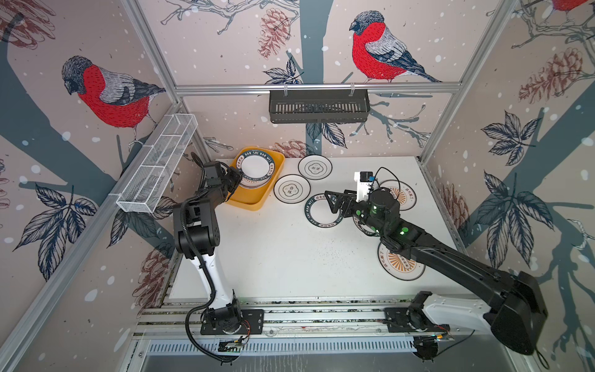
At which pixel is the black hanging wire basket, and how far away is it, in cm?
(353, 106), 95.4 cm
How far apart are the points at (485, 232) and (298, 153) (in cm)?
88.5
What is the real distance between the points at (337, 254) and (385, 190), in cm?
41.8
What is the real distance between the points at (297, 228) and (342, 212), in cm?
36.2
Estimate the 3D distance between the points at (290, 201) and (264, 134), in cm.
37.9
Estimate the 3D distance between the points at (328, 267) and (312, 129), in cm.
65.3
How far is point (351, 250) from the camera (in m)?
0.905
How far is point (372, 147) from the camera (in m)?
1.223
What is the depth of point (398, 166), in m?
1.196
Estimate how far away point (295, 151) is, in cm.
123.0
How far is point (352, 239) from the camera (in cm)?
93.5
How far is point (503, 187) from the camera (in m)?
0.747
